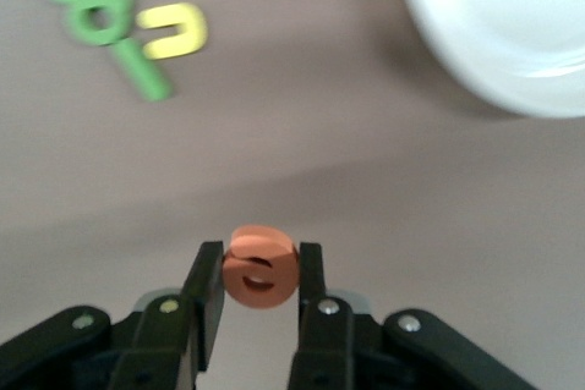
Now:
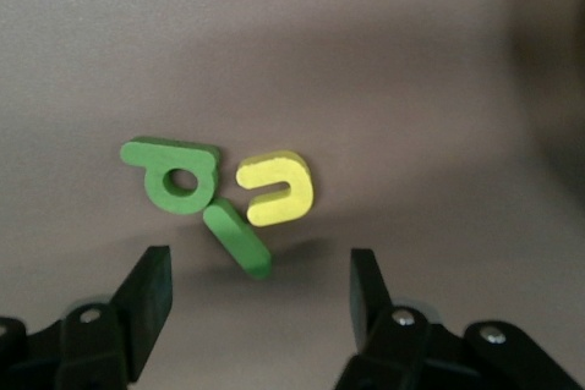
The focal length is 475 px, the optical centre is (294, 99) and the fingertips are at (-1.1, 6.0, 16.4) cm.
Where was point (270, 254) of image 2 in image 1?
[163, 85]
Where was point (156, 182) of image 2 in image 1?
[77, 17]
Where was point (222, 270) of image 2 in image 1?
[124, 96]
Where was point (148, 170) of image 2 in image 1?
[72, 6]
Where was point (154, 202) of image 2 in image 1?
[75, 32]
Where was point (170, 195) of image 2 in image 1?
[88, 28]
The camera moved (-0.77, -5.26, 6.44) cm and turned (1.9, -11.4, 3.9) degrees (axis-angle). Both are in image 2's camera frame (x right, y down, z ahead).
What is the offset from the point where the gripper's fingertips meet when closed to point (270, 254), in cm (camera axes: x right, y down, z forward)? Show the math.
Same point in image 1: (163, 85)
Lens distortion: small
With the camera's turn undone = (163, 85) rotated by (-1.9, 11.4, -3.9) degrees = (260, 106)
Parallax in y = 106 - 254 = -148 px
Pixels from centre = 106 - 99 = 7 px
Depth = (focal length * move down - pixels from centre * move ahead) / parallax = (475 * (-5.26) - 7 * 6.44) / (-148) = (-2498.5 - 45.08) / (-148) = -2543.58 / (-148) = 17.2 cm
Right of the camera = (x - centre x) * depth / focal length = (270 - 294) * 17.2 / 475 = -0.9 cm
Down from the camera = (y - centre y) * depth / focal length = (254 - 99) * 17.2 / 475 = 5.6 cm
Offset = (right, down, depth) - fingertips = (-0.9, 5.6, 17.2) - (-1.1, 6.0, 16.4) = (0.2, -0.4, 0.8) cm
Is that point where the fingertips would close? maybe
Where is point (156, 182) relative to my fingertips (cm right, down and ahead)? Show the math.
Same point in image 1: (77, 17)
Lens distortion: small
With the camera's turn undone = (77, 17) rotated by (-1.9, 11.4, -3.9) degrees = (180, 49)
Parallax in y = 49 - 182 = -133 px
Pixels from centre = 49 - 99 = -50 px
Depth = (focal length * move down - pixels from centre * move ahead) / parallax = (475 * (-5.26) - (-50) * 6.44) / (-133) = (-2498.5 - (-322)) / (-133) = -2176.5 / (-133) = 16.4 cm
Right of the camera = (x - centre x) * depth / focal length = (156 - 294) * 16.4 / 475 = -4.8 cm
Down from the camera = (y - centre y) * depth / focal length = (182 - 99) * 16.4 / 475 = 2.9 cm
Offset = (right, down, depth) - fingertips = (-4.8, 2.9, 16.4) - (-1.1, 6.0, 16.4) = (-3.7, -3.1, 0.0) cm
Is that point where the fingertips would close? no
